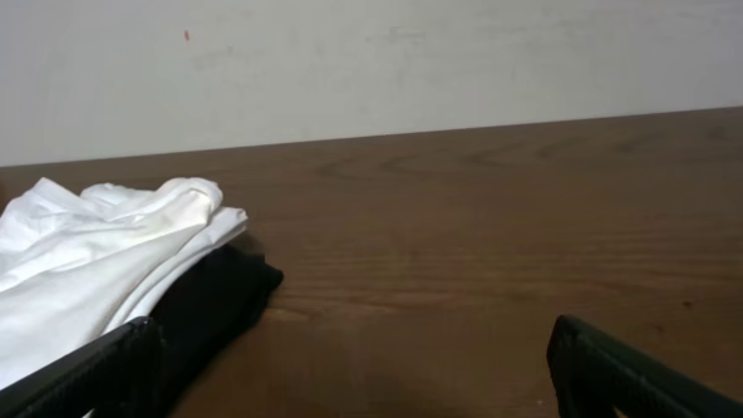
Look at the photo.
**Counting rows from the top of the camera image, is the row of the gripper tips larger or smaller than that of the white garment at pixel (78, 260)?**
larger

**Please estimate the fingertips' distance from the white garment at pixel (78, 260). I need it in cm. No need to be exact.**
about 25 cm

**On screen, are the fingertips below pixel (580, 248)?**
yes

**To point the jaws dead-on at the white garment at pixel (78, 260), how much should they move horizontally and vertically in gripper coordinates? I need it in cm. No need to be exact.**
18 cm left / 9 cm down

